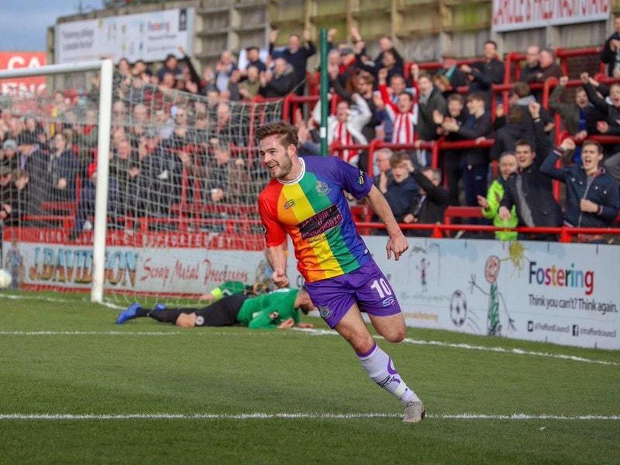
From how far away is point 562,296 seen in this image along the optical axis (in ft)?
47.1

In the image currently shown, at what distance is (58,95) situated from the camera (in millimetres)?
22781

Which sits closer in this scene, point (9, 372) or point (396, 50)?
point (9, 372)

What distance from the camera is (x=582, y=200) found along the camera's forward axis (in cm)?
1457

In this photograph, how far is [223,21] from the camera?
30.1m

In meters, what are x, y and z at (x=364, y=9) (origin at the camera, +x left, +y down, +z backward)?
(-1.09, -4.46, -25.83)

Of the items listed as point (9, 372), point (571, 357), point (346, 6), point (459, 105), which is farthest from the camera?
point (346, 6)

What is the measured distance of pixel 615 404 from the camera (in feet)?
32.2

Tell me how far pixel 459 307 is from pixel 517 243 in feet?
4.15

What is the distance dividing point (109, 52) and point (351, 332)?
2590 centimetres

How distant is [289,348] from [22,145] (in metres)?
10.5

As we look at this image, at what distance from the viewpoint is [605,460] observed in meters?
7.18

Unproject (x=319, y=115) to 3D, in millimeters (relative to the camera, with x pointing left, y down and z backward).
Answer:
(-151, -1842, -20484)

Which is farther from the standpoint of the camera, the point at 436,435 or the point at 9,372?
the point at 9,372

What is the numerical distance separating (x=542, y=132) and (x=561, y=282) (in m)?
2.83

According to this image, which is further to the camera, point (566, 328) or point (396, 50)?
point (396, 50)

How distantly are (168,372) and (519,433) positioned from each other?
381cm

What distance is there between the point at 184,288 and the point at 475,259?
5847mm

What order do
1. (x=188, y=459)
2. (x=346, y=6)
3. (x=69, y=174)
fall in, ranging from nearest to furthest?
1. (x=188, y=459)
2. (x=69, y=174)
3. (x=346, y=6)

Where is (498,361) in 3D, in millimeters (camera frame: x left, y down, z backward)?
(-1847, 1266, -12672)

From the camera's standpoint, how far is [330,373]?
11.3 m

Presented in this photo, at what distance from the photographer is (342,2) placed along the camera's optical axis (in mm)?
26344

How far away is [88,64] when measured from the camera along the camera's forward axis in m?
18.7
